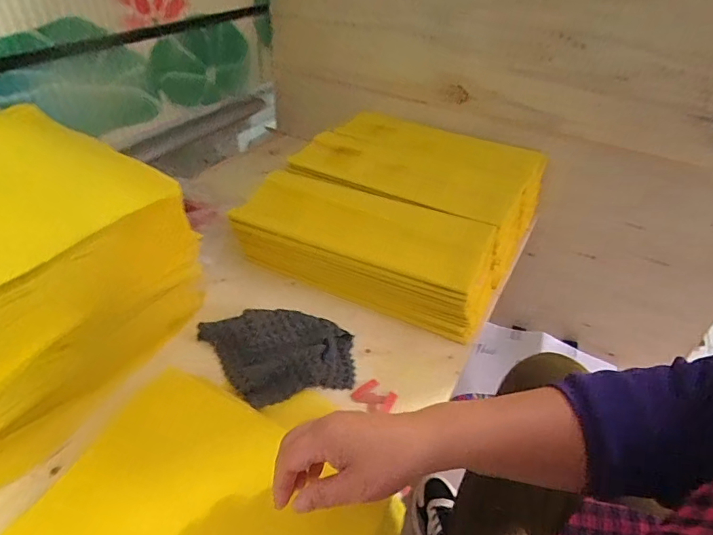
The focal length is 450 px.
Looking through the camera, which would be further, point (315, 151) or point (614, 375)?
point (315, 151)

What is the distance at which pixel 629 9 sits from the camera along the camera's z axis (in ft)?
2.418

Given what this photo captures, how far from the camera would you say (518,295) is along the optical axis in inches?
39.54

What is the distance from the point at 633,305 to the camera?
0.914 meters

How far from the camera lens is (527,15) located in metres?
0.756

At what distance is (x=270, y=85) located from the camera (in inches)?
41.29

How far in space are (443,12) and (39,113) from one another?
632mm

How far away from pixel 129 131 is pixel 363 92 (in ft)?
1.462

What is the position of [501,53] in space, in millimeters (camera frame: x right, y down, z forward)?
(256, -376, 791)

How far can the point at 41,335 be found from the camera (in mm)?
447

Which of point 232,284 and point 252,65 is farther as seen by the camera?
point 252,65

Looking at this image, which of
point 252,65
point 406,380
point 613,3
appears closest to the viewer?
point 406,380

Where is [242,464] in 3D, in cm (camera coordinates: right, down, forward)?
(-10.7, 18.5, 43.2)

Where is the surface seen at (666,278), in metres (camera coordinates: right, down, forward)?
(0.597, 0.020, 0.856)

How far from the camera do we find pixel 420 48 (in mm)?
856

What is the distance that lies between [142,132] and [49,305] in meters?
0.462

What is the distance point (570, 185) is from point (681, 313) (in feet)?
1.116

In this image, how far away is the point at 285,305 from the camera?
671 millimetres

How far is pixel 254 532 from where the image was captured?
39.5 cm

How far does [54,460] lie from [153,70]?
0.611 m

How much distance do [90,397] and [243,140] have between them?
0.832 metres

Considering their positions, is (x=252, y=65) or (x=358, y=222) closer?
(x=358, y=222)

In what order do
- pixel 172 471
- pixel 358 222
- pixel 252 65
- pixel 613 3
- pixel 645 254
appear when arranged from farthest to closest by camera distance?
pixel 252 65
pixel 645 254
pixel 613 3
pixel 358 222
pixel 172 471
